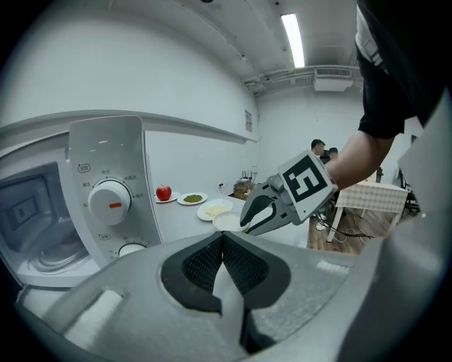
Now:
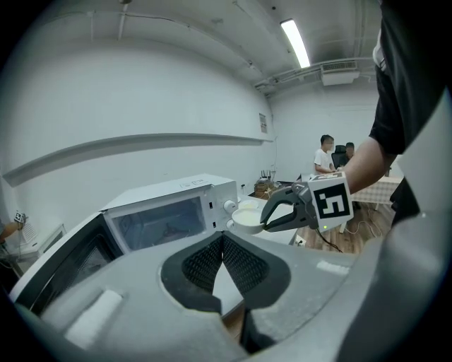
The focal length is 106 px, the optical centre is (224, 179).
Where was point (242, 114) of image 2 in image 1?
[227, 106]
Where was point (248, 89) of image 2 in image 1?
[237, 84]
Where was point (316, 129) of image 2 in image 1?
[303, 134]
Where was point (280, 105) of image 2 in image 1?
[268, 106]
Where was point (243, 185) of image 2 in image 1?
[221, 184]
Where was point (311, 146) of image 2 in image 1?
[296, 150]
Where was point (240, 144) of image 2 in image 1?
[221, 138]
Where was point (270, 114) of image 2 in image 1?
[256, 114]
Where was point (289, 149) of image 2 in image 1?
[273, 151]
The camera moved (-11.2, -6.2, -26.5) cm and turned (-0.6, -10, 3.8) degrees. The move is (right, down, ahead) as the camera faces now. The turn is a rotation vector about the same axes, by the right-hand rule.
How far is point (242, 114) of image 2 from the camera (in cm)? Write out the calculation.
In image 1: (227, 106)
Lens distortion: too large to triangulate
Depth by eye ~ 210.7 cm
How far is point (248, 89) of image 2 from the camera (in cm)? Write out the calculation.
In image 1: (237, 84)
Lens distortion: too large to triangulate
Depth by eye ~ 224.8 cm
